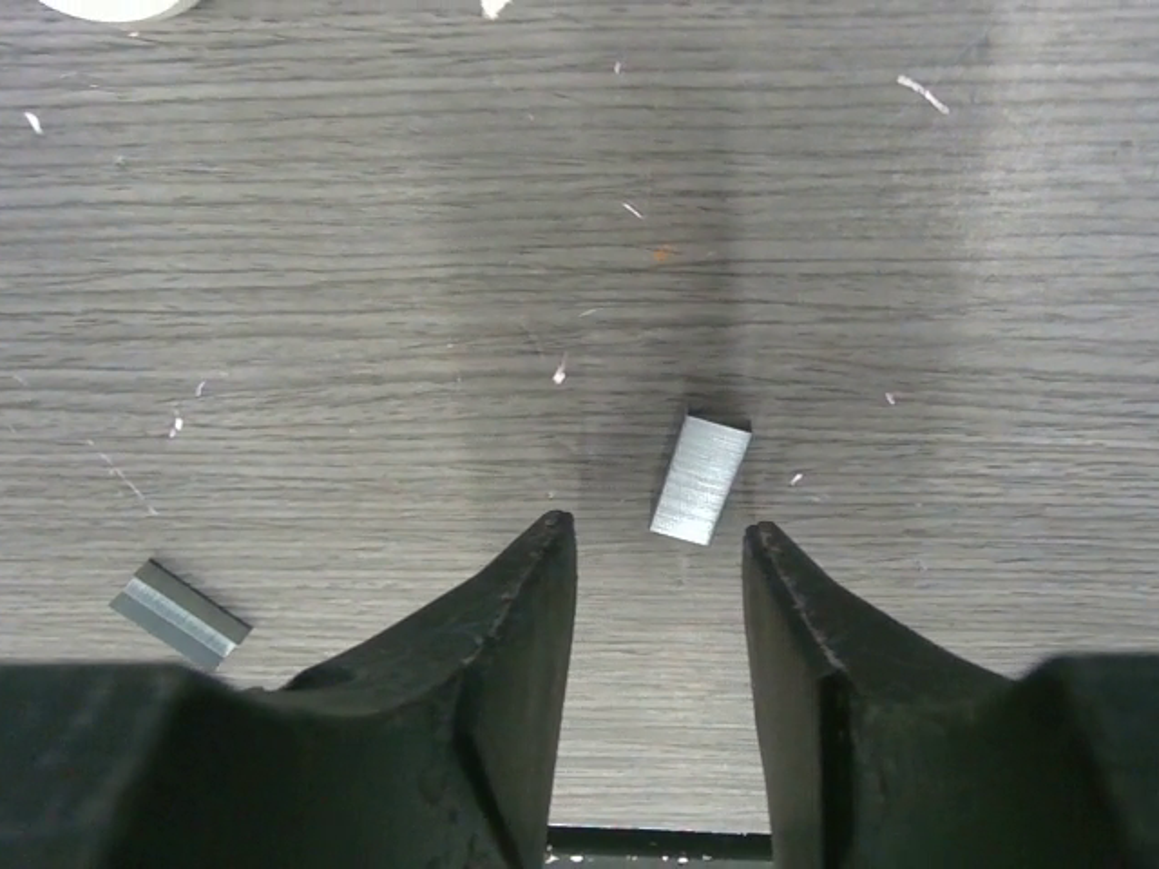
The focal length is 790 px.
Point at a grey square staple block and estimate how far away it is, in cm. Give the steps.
Pixel: (162, 605)
Opposite edges: (129, 582), (231, 651)
Size in the image = sqrt((231 - 129)**2 + (651 - 582)**2) = 123 px
Real size ~ 2.6 cm
Depth = focal length * real size / size in the image = 790 * 2.6 / 123 = 16.7 cm
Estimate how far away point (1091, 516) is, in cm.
15.3
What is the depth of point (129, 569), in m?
0.171
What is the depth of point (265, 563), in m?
0.168
